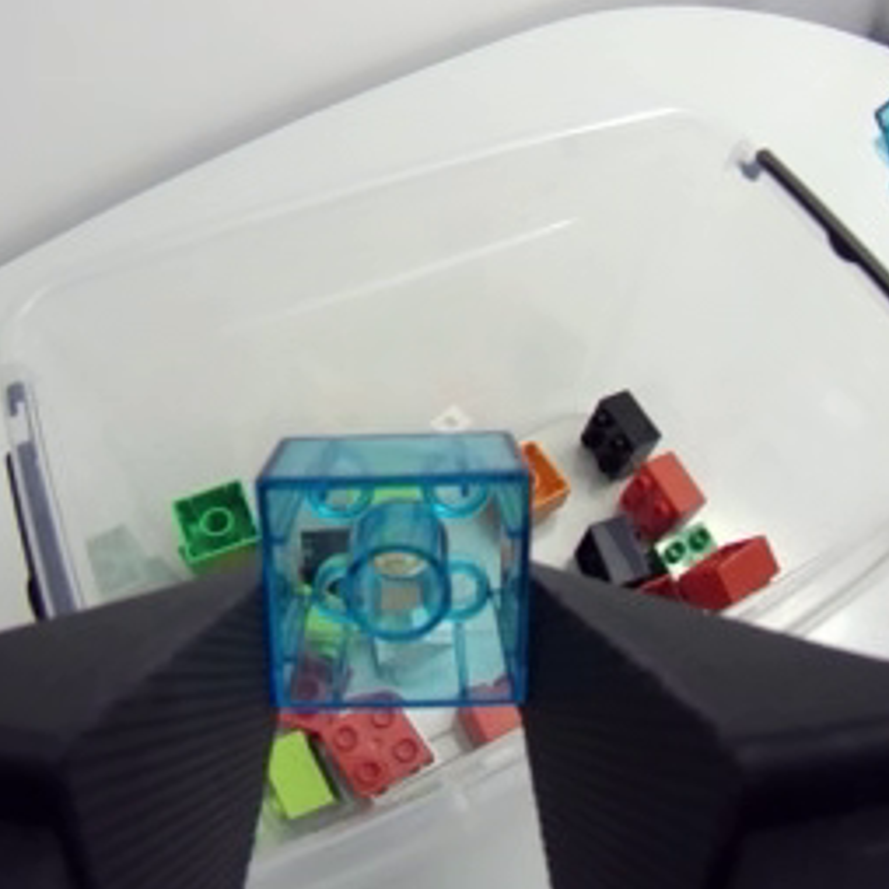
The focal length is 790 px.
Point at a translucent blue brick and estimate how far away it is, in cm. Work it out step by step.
Pixel: (397, 575)
Endpoints: (263, 579), (529, 566)
Apparent size = sqrt((529 - 263)**2 + (579 - 566)**2) = 266 px
Physical size ~ 3.0 cm
Distance = focal length * physical size / apparent size = 790 * 3.0 / 266 = 8.9 cm
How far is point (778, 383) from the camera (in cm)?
30.3
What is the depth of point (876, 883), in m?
0.031
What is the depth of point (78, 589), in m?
0.188
